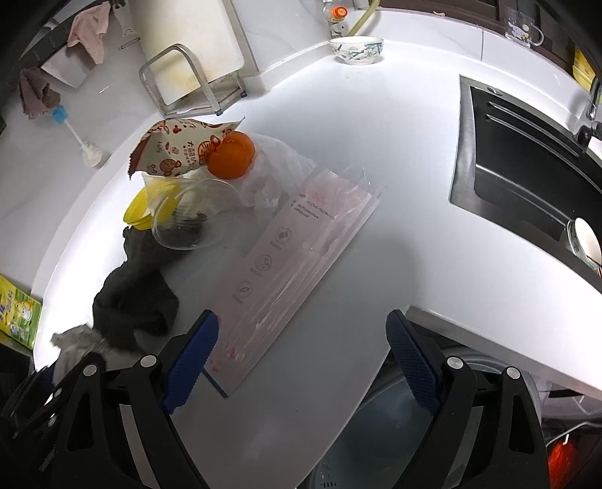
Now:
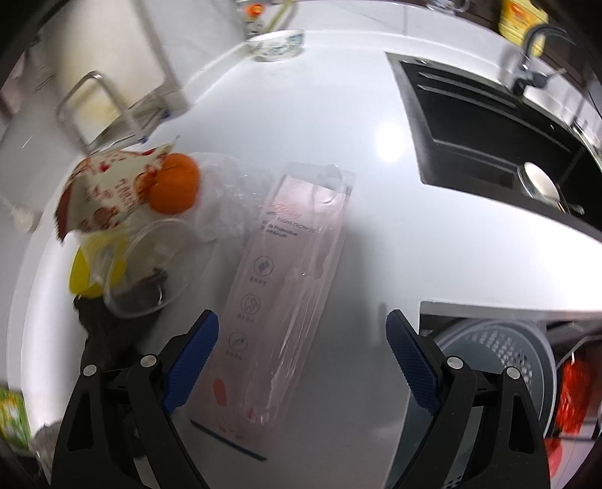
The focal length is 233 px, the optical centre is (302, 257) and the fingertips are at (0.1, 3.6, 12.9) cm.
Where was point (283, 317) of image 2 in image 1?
[284, 278]
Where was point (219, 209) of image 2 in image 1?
[262, 184]
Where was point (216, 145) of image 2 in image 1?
[280, 131]
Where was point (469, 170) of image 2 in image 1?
[513, 207]
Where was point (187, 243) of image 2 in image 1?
[231, 205]
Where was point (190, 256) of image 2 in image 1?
[231, 216]
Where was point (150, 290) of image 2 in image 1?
[189, 234]
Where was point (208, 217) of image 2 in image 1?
[252, 187]
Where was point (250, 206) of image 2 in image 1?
[287, 187]
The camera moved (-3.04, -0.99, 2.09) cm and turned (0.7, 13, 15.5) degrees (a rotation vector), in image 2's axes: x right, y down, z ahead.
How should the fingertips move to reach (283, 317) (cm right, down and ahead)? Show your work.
In image 1: (284, 278)
Lens distortion: small
With the camera's turn undone = (284, 278) rotated by (-0.7, -13, -15.5) degrees = (237, 293)
Shift in x = 237 − 283 = -46 px
Pixels from centre = 237 − 302 = -65 px
Depth = (focal length × move right − pixels from centre × move ahead) / shift = (233 × (-3.04) − (-65) × 2.09) / (-46) = (-708.32 − (-135.85)) / (-46) = -572.47 / (-46) = 12.4 cm
Right of the camera = (x − centre x) × depth / focal length = (283 − 302) × 12.4 / 233 = -1.0 cm
Down from the camera = (y − centre y) × depth / focal length = (317 − 257) × 12.4 / 233 = 3.2 cm
Offset = (right, down, depth) − fingertips = (-1.0, 3.2, 12.4) − (0.1, 3.6, 12.9) = (-1.1, -0.4, -0.5) cm
Between the fingers? yes
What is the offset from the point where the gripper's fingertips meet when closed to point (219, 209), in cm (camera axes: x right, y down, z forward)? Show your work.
In image 1: (262, 184)
Lens distortion: small
With the camera's turn undone = (262, 184) rotated by (-0.7, -13, -15.5) degrees = (186, 203)
Shift in x = 186 − 219 = -33 px
Pixels from centre = 186 − 302 = -116 px
Depth = (focal length × move right − pixels from centre × move ahead) / shift = (233 × (-3.04) − (-116) × 2.09) / (-33) = (-708.32 − (-242.44)) / (-33) = -465.88 / (-33) = 14.1 cm
Right of the camera ≈ -5.4 cm
Down from the camera ≈ -3.1 cm
Offset = (right, down, depth) − fingertips = (-5.4, -3.1, 14.1) − (0.1, 3.6, 12.9) = (-5.5, -6.7, 1.2) cm
Between the fingers? no
